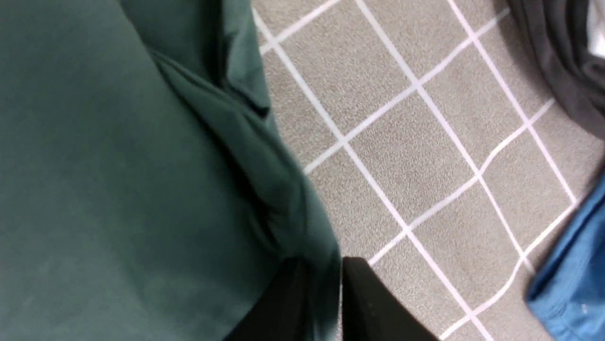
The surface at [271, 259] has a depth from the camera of 140 millimeters.
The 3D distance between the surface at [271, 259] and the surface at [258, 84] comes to 61 millimeters.
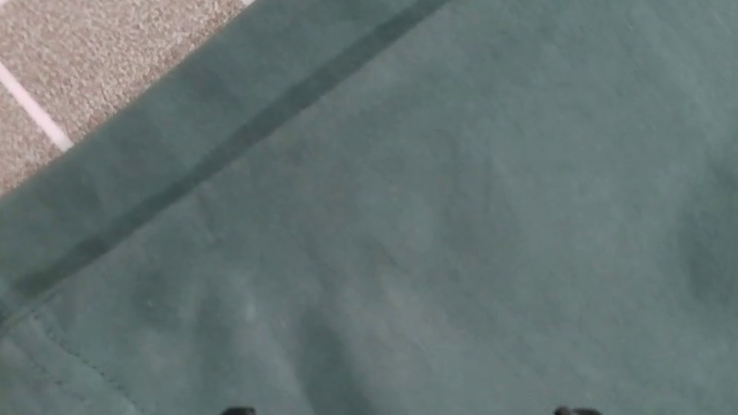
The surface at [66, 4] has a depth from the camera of 175 millimeters.
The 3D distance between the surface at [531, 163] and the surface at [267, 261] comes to 58 millimeters.
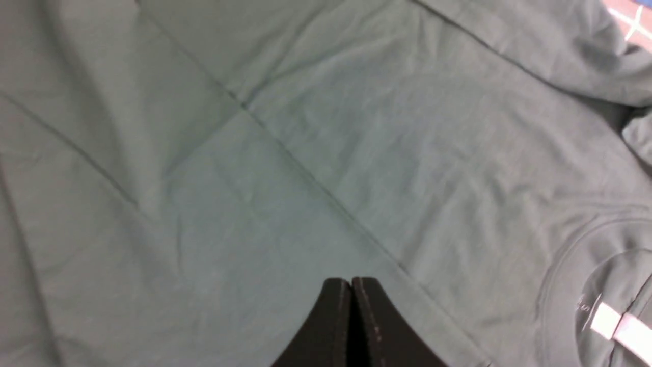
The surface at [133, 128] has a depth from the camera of 329 millimeters.
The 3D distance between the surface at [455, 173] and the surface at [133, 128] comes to 236 millimeters.
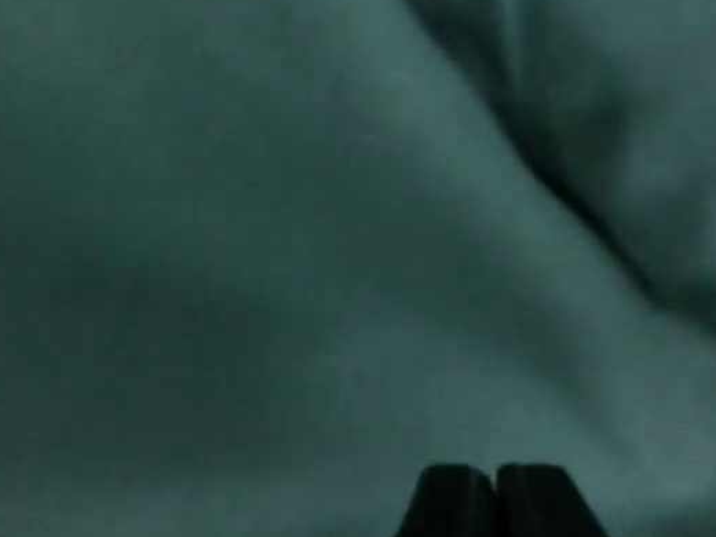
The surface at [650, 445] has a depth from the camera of 141 millimeters.
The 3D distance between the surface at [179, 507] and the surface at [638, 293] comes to 60 millimeters.
